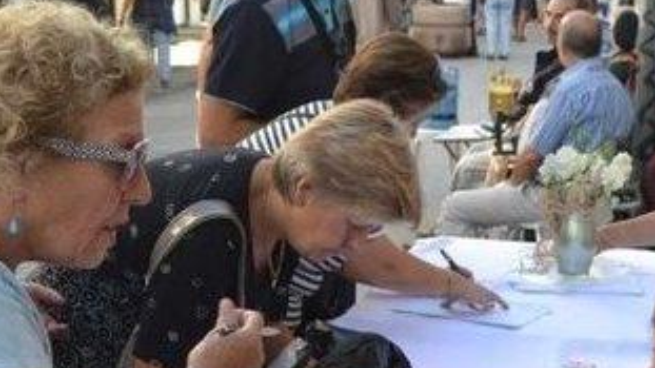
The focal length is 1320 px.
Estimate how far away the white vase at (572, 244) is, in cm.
396.3
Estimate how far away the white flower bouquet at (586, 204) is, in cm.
393.8
